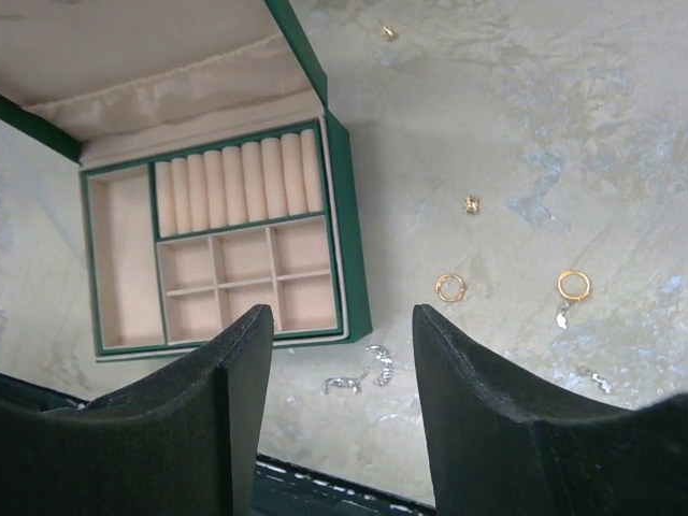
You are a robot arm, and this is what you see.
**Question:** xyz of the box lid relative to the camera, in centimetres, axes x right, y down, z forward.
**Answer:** (-15.5, -13.5, 31.4)

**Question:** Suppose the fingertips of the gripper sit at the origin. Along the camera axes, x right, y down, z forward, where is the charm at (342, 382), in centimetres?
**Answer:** (-0.2, 8.3, 24.5)

